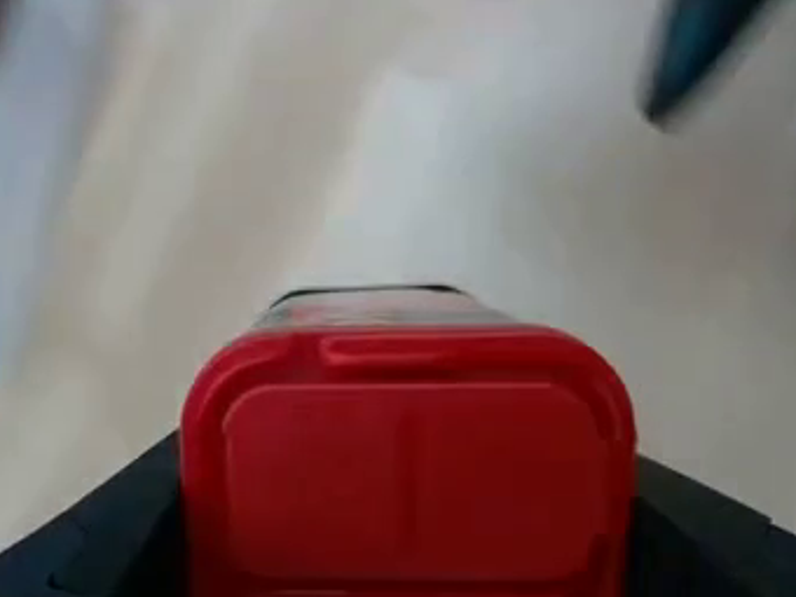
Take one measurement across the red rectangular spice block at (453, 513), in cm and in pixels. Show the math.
Physical size ≈ 4.5 cm
Opposite edges: (186, 513), (628, 513)
Size in the image = 628 − 186 = 442 px
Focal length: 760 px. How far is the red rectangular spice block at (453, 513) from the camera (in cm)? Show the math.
Depth = focal length × physical size / size in the image = 760 × 4.5 / 442 = 7.7 cm
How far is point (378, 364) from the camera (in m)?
0.074
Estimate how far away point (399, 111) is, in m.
0.271
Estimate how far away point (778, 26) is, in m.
0.257
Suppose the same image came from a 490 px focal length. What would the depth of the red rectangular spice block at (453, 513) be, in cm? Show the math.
Depth = focal length × physical size / size in the image = 490 × 4.5 / 442 = 5.0 cm
